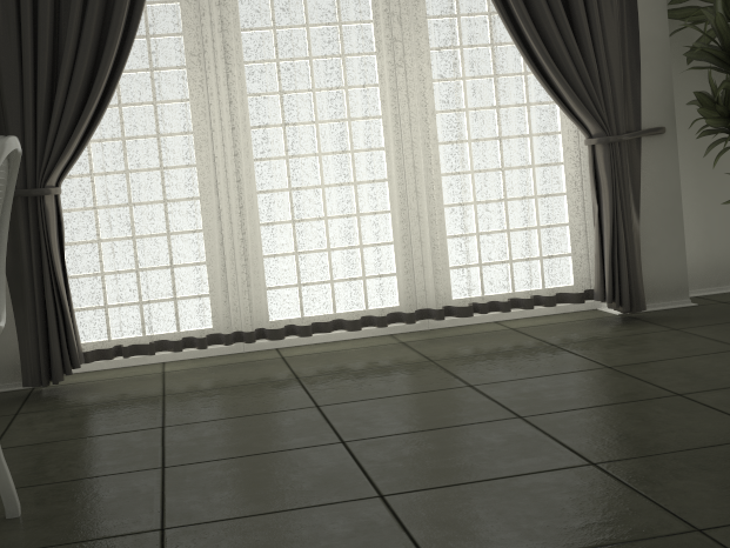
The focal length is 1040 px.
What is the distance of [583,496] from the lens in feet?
8.81

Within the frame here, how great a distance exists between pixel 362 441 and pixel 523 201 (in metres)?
2.24

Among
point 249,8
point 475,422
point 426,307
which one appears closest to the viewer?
point 475,422

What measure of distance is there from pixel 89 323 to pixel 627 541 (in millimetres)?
3258

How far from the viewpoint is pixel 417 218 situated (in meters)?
5.31

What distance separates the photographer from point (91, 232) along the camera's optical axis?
4962mm

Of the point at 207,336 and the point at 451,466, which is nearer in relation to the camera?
the point at 451,466

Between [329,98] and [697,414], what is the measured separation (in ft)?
8.19

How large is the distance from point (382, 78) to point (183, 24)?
3.34 feet

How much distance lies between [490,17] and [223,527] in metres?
3.33

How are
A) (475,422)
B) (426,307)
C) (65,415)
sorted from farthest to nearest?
(426,307) > (65,415) > (475,422)

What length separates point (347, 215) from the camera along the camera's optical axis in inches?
202

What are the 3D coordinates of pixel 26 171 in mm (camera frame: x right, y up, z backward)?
(-1545, 470, -4711)

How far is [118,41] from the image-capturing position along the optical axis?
470cm

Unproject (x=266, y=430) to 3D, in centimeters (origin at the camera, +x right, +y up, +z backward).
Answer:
(-35, -55, -370)

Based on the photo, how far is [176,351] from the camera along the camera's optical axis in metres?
5.04

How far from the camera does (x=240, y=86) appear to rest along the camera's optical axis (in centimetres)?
508

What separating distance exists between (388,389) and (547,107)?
1.91 metres

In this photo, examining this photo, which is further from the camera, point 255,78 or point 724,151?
point 724,151

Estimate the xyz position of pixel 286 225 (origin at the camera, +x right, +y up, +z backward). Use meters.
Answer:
(-0.39, 0.24, -5.17)

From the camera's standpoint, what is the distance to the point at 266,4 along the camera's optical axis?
16.6ft

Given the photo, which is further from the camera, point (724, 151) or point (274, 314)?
point (724, 151)

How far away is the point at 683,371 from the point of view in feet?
13.2
